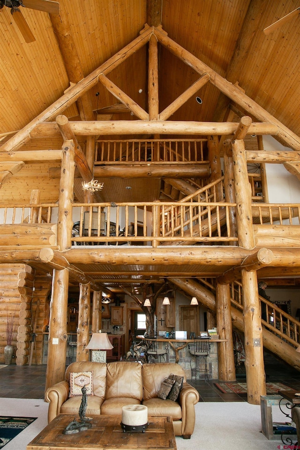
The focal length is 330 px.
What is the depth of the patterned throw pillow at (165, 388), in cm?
532.0
